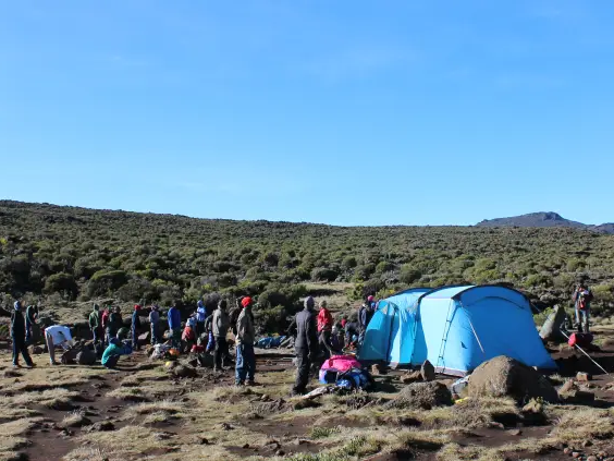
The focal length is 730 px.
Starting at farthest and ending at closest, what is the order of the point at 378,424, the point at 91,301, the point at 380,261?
1. the point at 380,261
2. the point at 91,301
3. the point at 378,424

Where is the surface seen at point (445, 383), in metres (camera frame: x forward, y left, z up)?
(12.60, -2.42, -2.65)

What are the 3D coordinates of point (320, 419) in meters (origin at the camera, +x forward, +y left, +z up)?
(9.81, -0.19, -2.52)

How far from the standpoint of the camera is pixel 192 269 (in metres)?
37.6

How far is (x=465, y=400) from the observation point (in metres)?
10.0

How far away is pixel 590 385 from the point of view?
11818mm

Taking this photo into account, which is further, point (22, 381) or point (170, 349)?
point (170, 349)

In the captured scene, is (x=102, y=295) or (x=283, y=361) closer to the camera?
(x=283, y=361)

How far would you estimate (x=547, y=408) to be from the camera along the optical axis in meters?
9.58

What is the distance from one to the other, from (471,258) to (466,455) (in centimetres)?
3505

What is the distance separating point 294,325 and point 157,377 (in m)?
5.99

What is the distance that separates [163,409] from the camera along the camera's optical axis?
11.1 m

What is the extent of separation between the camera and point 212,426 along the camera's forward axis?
32.4ft

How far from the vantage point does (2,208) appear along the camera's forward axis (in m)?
60.7

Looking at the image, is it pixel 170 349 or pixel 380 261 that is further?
pixel 380 261

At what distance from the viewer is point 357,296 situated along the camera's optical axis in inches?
1176

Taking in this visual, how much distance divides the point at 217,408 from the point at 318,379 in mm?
2641

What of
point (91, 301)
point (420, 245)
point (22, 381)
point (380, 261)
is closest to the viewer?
point (22, 381)

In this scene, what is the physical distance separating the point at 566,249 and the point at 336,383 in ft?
131

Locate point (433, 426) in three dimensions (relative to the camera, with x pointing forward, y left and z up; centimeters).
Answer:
(894, -157, -242)

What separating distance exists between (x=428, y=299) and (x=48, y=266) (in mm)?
25240

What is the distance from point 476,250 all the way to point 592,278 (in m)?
14.7

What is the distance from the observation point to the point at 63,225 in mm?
56100
